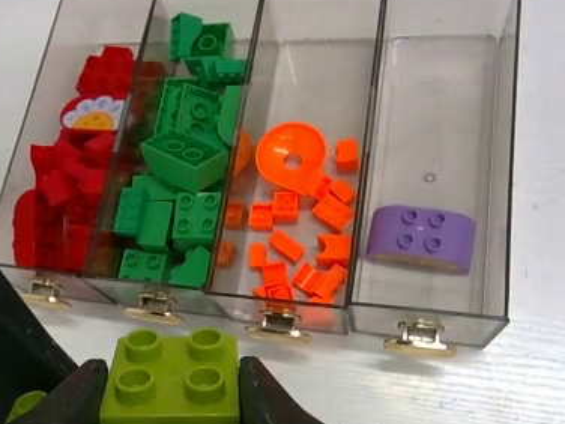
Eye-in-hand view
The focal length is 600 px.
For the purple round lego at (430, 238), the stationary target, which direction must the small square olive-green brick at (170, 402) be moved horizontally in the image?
right

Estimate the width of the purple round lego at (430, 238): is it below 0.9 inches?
no

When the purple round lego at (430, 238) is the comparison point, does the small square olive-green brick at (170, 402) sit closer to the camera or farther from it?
closer

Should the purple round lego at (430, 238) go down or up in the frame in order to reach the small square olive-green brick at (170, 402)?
down

